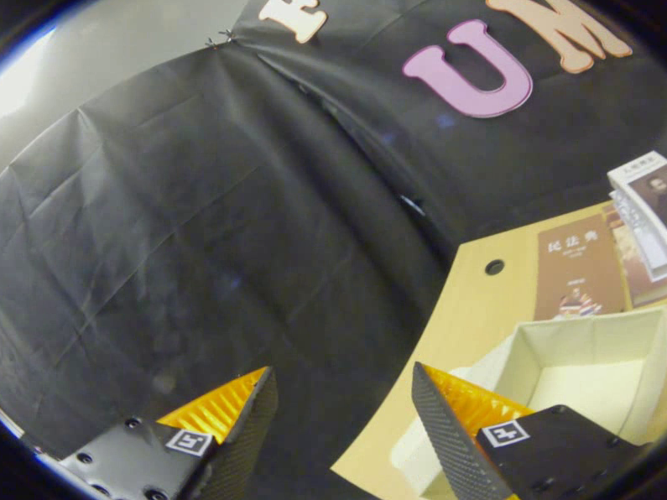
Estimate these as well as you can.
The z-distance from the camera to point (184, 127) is 0.669 m.
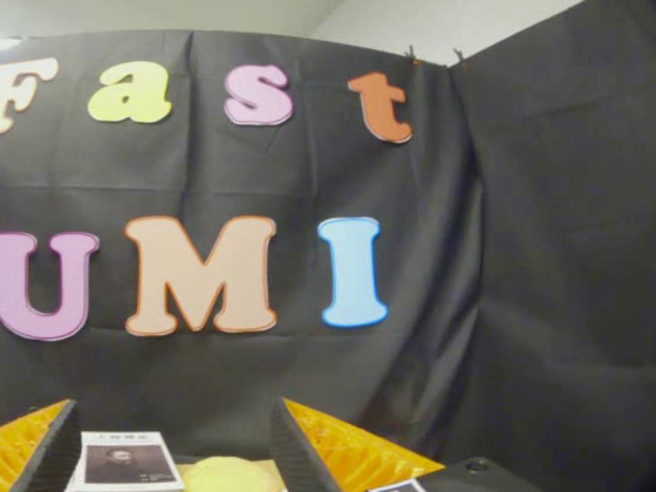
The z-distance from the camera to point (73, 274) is 0.764 m.
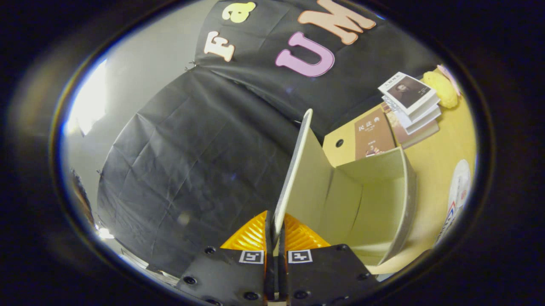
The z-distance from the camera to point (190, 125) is 0.766 m.
